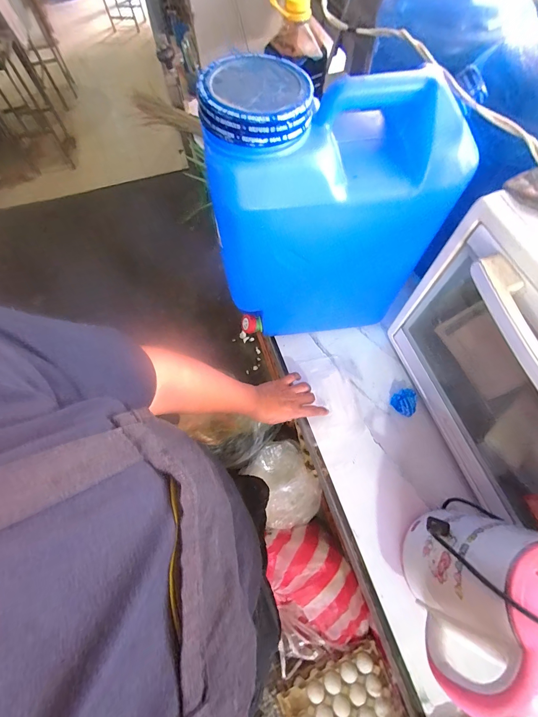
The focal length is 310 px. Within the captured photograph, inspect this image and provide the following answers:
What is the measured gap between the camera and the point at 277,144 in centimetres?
32.0

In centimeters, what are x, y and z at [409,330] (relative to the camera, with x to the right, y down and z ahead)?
(26.3, -5.3, 57.6)

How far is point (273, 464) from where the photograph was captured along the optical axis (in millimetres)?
1057

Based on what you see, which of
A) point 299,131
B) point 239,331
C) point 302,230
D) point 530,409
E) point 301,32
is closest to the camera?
point 299,131

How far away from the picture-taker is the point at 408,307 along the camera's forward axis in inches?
21.65

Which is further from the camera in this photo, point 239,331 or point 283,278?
point 239,331

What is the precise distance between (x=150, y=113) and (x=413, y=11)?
817 millimetres

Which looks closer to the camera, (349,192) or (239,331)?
(349,192)

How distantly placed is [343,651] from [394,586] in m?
0.566

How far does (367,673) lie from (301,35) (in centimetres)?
159.4

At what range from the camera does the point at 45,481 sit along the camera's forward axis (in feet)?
0.502

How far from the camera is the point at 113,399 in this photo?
0.227 m

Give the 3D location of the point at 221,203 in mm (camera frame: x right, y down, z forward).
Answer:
(-57, -186, 370)

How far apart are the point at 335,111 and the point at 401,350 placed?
43.2 cm

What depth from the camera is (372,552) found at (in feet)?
1.679

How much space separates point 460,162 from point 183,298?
1386 millimetres

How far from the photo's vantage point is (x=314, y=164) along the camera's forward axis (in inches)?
13.28

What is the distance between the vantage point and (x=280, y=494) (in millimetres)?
1004

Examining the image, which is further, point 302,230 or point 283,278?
point 283,278

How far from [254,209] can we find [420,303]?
12.82 inches

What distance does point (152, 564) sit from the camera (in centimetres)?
16.7

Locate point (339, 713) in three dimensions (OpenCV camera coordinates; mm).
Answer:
(179, 903, 782)

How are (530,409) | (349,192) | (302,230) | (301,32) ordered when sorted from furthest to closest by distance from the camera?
(301,32), (530,409), (302,230), (349,192)
